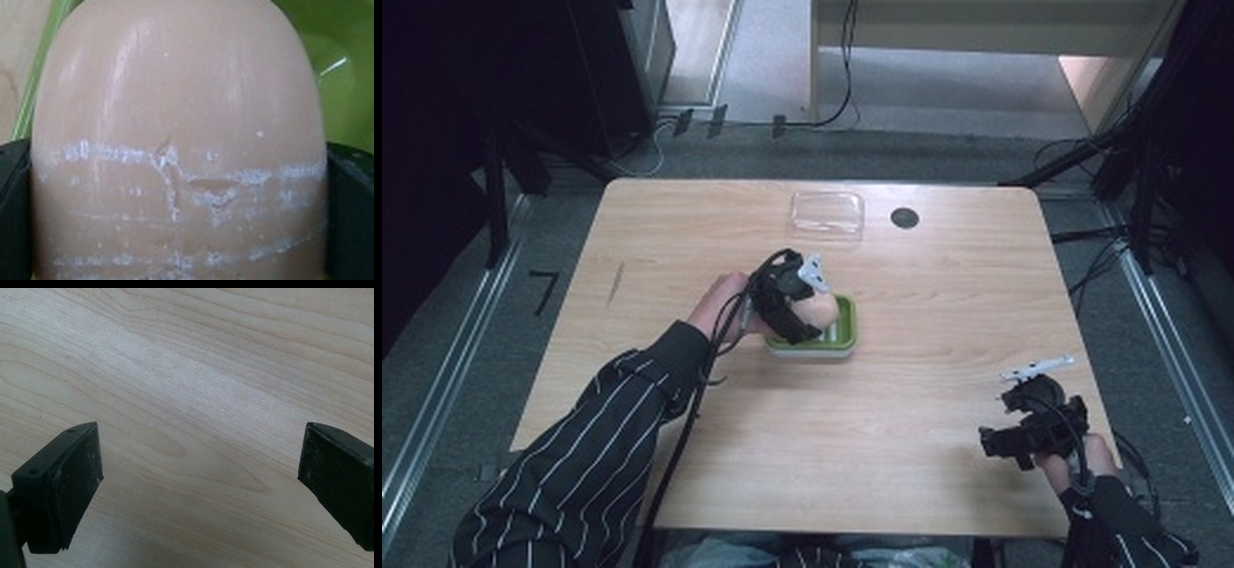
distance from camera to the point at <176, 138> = 7.5 cm
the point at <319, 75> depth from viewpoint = 14.5 cm
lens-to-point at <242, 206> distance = 7.6 cm
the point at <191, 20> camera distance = 8.2 cm
